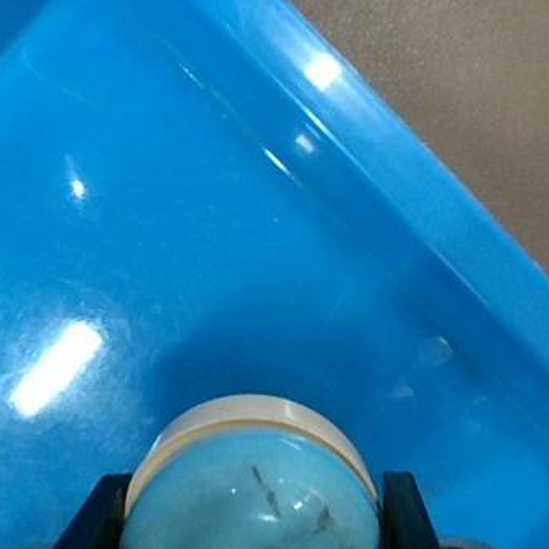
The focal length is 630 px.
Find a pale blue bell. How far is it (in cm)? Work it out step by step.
Pixel: (259, 520)
Edge pixels: (124, 526), (380, 526)
Size in the image = 380 - 124 = 256 px
Real size ≈ 5.3 cm
Distance from the camera = focal length × real size / size in the image = 630 × 5.3 / 256 = 13.0 cm
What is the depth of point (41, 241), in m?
0.169
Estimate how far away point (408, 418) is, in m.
0.171
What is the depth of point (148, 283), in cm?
16.9
